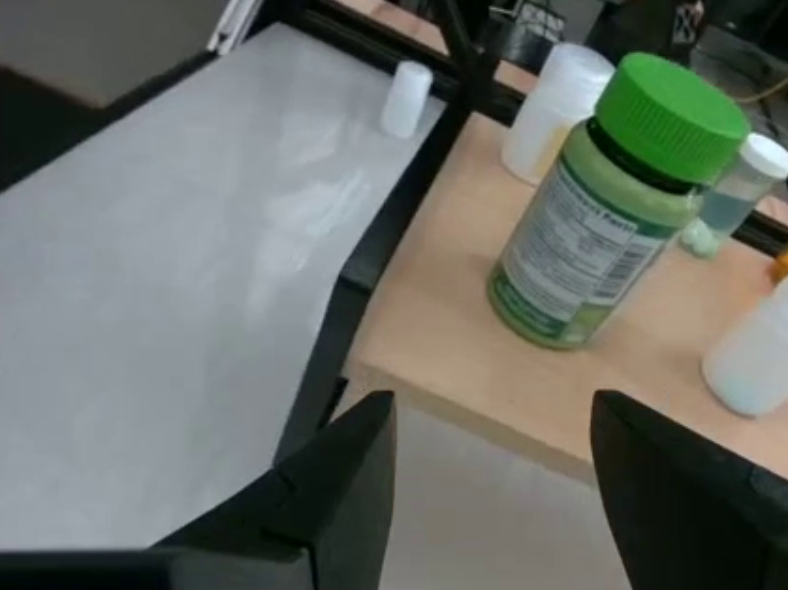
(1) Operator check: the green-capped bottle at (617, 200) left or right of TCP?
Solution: right
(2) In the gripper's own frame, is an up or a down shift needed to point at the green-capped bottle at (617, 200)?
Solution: up
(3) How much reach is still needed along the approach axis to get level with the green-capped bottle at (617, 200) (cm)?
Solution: 8.6
